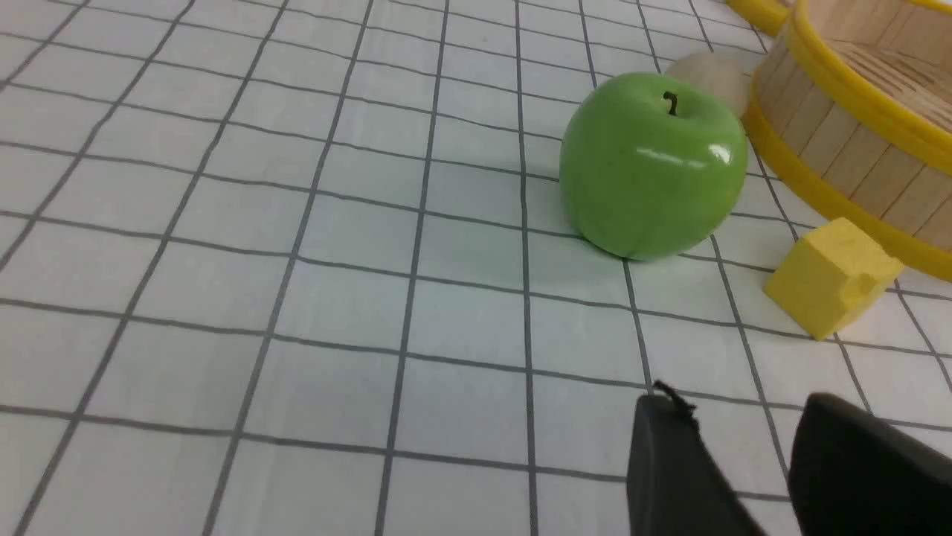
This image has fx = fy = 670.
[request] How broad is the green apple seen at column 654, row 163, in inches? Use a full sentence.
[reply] In reality, the green apple seen at column 654, row 163 is 3.0 inches wide.
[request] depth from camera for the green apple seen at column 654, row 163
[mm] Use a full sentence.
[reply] The depth of the green apple seen at column 654, row 163 is 262 millimetres.
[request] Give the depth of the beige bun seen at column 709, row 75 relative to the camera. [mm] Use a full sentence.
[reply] The camera is separated from the beige bun seen at column 709, row 75 by 420 millimetres.
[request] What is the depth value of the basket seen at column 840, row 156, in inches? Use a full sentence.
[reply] The depth of the basket seen at column 840, row 156 is 13.7 inches.
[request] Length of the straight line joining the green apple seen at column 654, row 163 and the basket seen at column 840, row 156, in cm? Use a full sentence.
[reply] Going straight from the green apple seen at column 654, row 163 to the basket seen at column 840, row 156 covers 14.7 centimetres.
